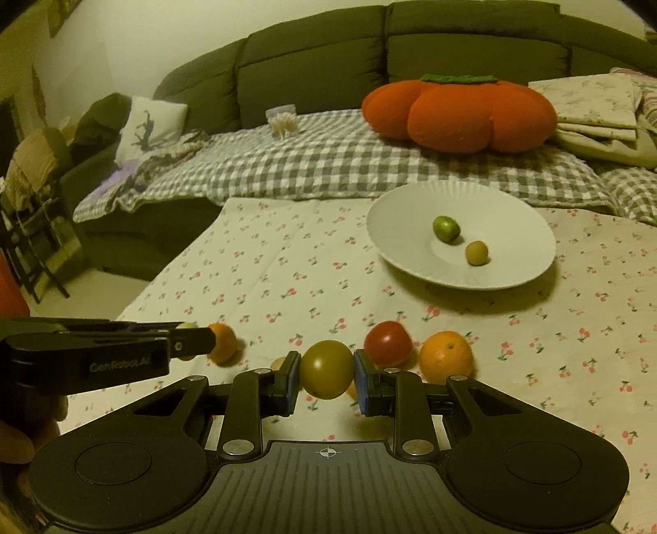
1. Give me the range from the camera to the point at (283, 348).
27 centimetres
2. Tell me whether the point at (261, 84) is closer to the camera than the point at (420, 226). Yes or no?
no
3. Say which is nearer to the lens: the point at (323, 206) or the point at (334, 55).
the point at (323, 206)
